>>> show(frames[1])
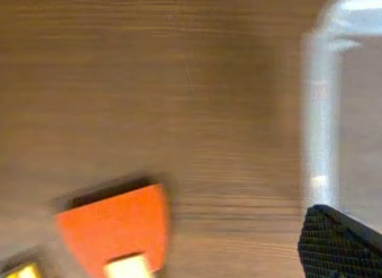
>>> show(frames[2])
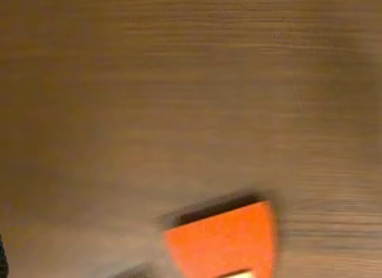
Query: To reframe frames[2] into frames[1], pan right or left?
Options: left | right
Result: right
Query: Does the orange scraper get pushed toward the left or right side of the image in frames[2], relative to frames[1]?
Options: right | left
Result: right
